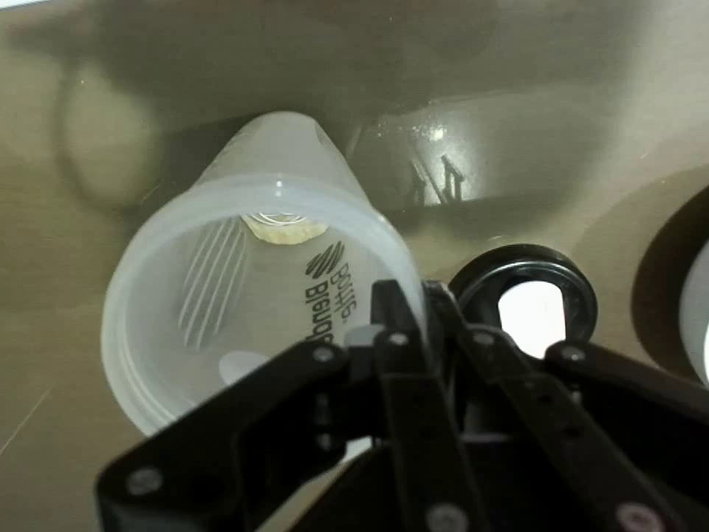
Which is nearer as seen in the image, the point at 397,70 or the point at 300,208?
the point at 300,208

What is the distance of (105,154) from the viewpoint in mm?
321

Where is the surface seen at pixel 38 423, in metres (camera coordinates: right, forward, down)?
(-0.251, 0.413, 0.125)

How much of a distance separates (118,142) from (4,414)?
251mm

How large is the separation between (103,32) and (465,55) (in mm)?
201

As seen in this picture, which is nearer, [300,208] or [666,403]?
[666,403]

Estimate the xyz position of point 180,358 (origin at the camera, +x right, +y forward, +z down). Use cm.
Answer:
(-6.1, 18.5, 3.2)

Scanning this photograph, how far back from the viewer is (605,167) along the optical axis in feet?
1.08

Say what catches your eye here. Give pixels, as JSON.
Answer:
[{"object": "bottle", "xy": [276, 156]}]

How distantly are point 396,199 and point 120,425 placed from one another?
27.9cm

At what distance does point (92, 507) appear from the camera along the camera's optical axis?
7.5 cm

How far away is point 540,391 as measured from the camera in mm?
103

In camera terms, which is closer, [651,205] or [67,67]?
[67,67]

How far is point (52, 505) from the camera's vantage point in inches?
17.78

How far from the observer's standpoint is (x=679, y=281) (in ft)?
1.19

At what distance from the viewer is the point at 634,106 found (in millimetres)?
316

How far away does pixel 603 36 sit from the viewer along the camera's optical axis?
299 mm

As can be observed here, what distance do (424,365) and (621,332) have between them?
1.010ft
